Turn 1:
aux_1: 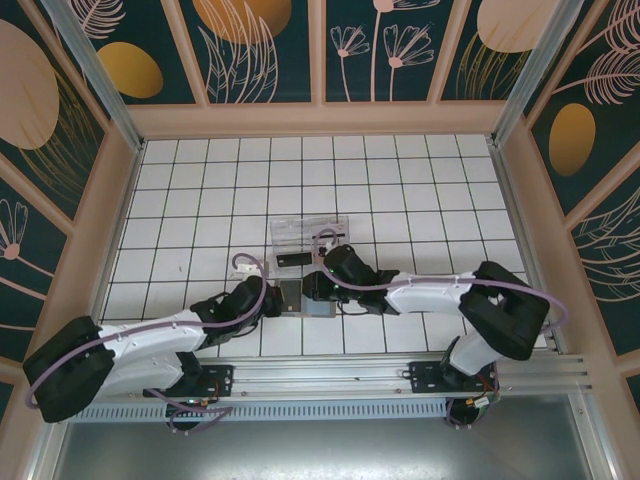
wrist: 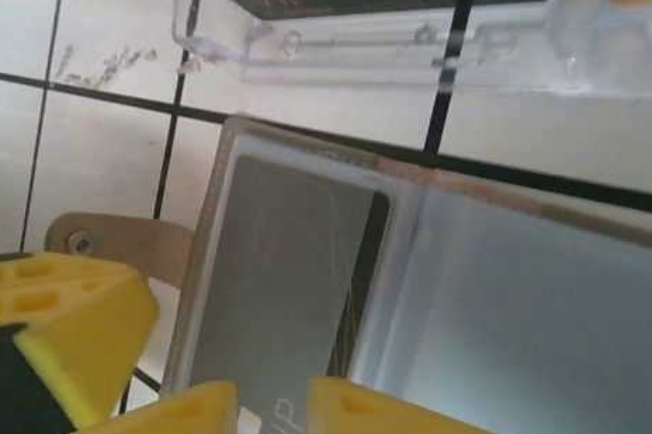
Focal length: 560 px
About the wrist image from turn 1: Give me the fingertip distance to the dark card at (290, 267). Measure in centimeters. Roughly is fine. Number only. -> 6
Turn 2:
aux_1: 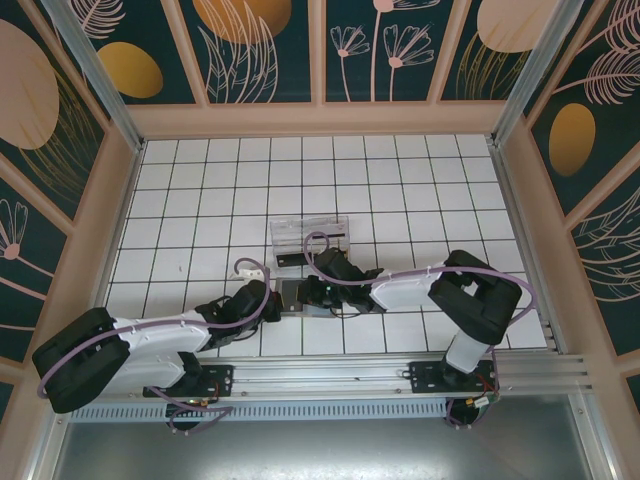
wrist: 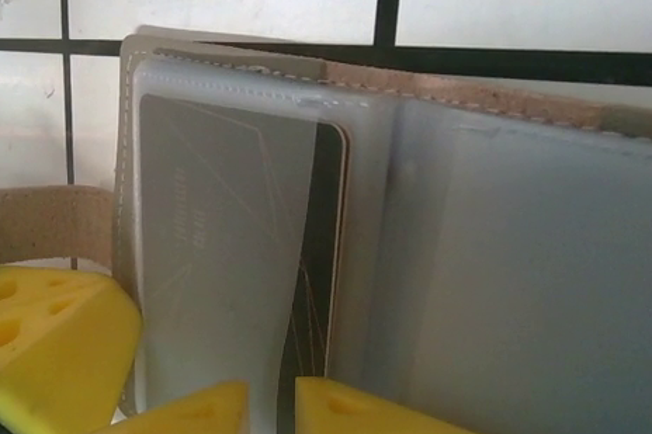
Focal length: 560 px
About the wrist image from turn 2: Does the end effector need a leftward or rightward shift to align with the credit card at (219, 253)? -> left
